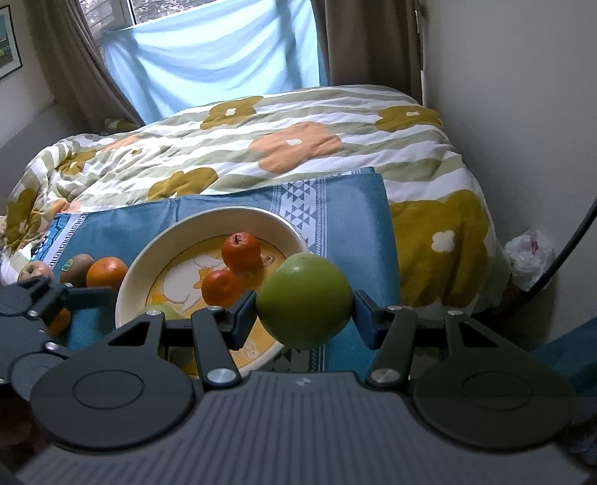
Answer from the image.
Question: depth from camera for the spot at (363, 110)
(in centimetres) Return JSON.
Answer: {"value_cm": 97.0}

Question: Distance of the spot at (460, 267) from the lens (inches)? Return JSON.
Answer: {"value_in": 18.7}

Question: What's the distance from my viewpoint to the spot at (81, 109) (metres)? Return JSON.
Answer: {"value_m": 1.339}

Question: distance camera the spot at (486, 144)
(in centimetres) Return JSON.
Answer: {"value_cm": 76.6}

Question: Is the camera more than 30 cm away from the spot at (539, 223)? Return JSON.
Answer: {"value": true}

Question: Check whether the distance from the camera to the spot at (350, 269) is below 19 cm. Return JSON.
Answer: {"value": false}

